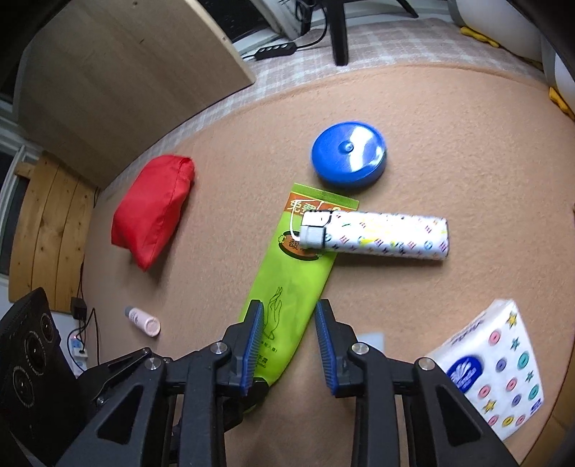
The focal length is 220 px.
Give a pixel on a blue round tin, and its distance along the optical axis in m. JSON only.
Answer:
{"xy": [349, 158], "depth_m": 0.124}

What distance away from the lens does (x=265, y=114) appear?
18.9 cm

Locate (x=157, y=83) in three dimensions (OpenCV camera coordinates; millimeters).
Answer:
(-184, -233, 205)

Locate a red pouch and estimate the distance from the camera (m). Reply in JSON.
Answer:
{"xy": [155, 212], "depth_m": 0.178}

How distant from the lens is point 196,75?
0.665 ft

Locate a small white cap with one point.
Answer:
(372, 340)

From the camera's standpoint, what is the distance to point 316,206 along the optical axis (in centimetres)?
13.4

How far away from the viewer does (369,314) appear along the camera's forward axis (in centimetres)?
11.4

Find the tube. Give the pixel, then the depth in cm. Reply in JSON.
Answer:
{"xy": [288, 284], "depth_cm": 12.4}

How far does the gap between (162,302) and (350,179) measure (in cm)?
20.8

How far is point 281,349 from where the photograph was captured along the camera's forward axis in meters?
0.120

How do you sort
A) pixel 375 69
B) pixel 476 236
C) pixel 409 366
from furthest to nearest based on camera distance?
pixel 375 69 > pixel 476 236 > pixel 409 366

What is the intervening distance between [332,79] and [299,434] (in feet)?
0.962

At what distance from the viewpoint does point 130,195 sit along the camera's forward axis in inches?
7.72

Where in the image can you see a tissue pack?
(492, 366)

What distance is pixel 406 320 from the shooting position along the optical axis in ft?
0.339

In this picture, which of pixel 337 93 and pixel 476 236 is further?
pixel 337 93

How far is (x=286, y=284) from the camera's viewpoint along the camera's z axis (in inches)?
4.88

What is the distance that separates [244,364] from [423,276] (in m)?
0.099

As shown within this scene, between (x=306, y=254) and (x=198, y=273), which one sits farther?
(x=198, y=273)

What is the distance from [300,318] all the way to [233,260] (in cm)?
7.3

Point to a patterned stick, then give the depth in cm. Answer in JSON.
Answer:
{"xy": [392, 235], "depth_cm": 10.4}

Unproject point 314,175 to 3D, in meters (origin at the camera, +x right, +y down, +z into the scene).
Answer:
(0.018, -0.051, 0.148)
